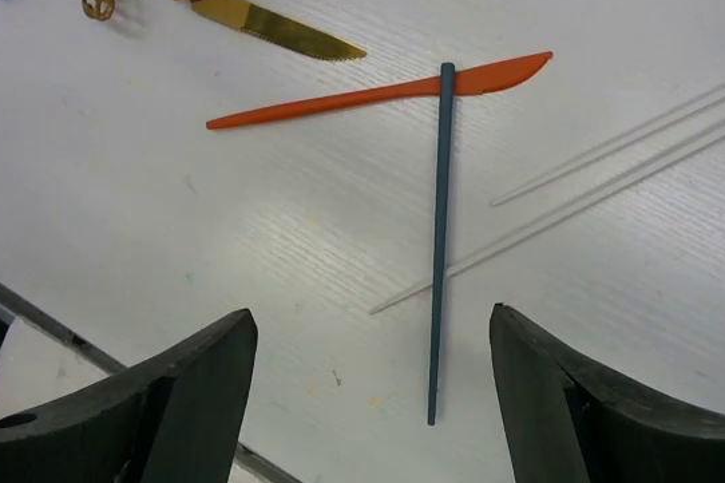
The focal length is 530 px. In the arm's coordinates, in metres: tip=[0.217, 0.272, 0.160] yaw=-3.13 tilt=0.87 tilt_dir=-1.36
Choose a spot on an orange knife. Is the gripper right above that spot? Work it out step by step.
Orange knife: at (496, 76)
Spot straight below the gripper: (441, 279)
Offset right in the image ≈ 0.030 m
Offset up in the image ≈ 0.102 m
Image right, in the arm's axes = (cos(yaw), sin(yaw)) = (cos(-3.13), sin(-3.13)) = (-1.000, -0.012)
Image up, in the arm's axes = (-sin(yaw), cos(yaw)) = (0.012, -1.000)
Move = offset right · image right + offset up · image up = 0.030 · (-1.000, -0.012) + 0.102 · (0.012, -1.000) = (-0.029, -0.102) m
New position = tip + move = (0.217, 0.272) + (-0.029, -0.102) = (0.188, 0.170) m
Distance to move = √((-0.029)² + (-0.102)²) = 0.106 m
Lined up (within 0.02 m)? 0.106 ≥ 0.02, so no
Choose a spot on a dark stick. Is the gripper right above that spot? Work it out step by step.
Dark stick: at (448, 72)
Spot straight below the gripper: (441, 279)
Offset right in the image ≈ 0.007 m
Offset up in the image ≈ 0.104 m
Image right, in the arm's axes = (cos(yaw), sin(yaw)) = (cos(-3.13), sin(-3.13)) = (-1.000, -0.012)
Image up, in the arm's axes = (-sin(yaw), cos(yaw)) = (0.012, -1.000)
Move = offset right · image right + offset up · image up = 0.007 · (-1.000, -0.012) + 0.104 · (0.012, -1.000) = (-0.006, -0.104) m
New position = tip + move = (0.217, 0.272) + (-0.006, -0.104) = (0.211, 0.168) m
Distance to move = √((-0.006)² + (-0.104)²) = 0.104 m
Lined up (within 0.02 m)? 0.104 ≥ 0.02, so no
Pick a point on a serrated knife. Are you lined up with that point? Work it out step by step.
Serrated knife: at (225, 10)
Spot straight below the gripper: (441, 279)
Offset right in the image ≈ -0.116 m
Offset up in the image ≈ 0.149 m
Image right, in the arm's axes = (cos(yaw), sin(yaw)) = (cos(-3.13), sin(-3.13)) = (-1.000, -0.012)
Image up, in the arm's axes = (-sin(yaw), cos(yaw)) = (0.012, -1.000)
Move = offset right · image right + offset up · image up = -0.116 · (-1.000, -0.012) + 0.149 · (0.012, -1.000) = (0.118, -0.148) m
New position = tip + move = (0.217, 0.272) + (0.118, -0.148) = (0.335, 0.124) m
Distance to move = √(0.118² + (-0.148)²) = 0.189 m
Lined up (within 0.02 m)? 0.189 ≥ 0.02, so no
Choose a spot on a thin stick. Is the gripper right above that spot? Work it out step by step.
Thin stick: at (546, 220)
Spot straight below the gripper: (441, 279)
Offset right in the image ≈ 0.053 m
Offset up in the image ≈ 0.030 m
Image right, in the arm's axes = (cos(yaw), sin(yaw)) = (cos(-3.13), sin(-3.13)) = (-1.000, -0.012)
Image up, in the arm's axes = (-sin(yaw), cos(yaw)) = (0.012, -1.000)
Move = offset right · image right + offset up · image up = 0.053 · (-1.000, -0.012) + 0.030 · (0.012, -1.000) = (-0.053, -0.031) m
New position = tip + move = (0.217, 0.272) + (-0.053, -0.031) = (0.164, 0.241) m
Distance to move = √((-0.053)² + (-0.031)²) = 0.061 m
Lined up (within 0.02 m)? 0.061 ≥ 0.02, so no
